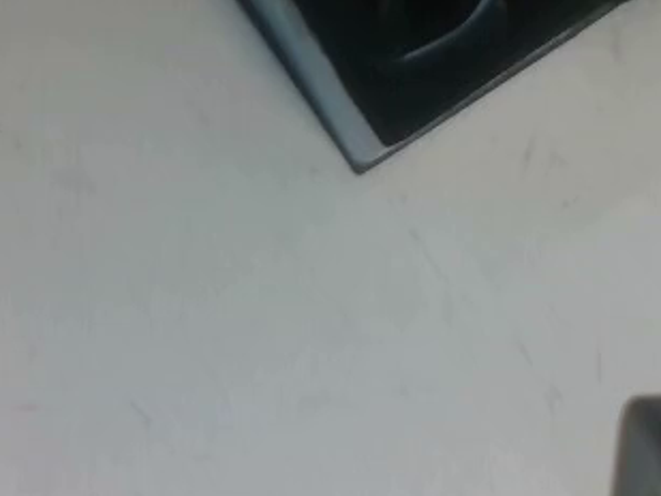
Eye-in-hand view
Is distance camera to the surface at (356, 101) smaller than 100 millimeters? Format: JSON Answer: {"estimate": false}
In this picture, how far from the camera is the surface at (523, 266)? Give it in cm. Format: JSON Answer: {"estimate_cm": 33.4}
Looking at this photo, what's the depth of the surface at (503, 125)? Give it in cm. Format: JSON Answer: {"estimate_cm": 33.7}
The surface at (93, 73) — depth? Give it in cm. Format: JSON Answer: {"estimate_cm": 32.5}
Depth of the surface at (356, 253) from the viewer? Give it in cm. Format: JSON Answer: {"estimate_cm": 33.0}
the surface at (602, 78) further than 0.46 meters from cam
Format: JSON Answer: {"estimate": false}
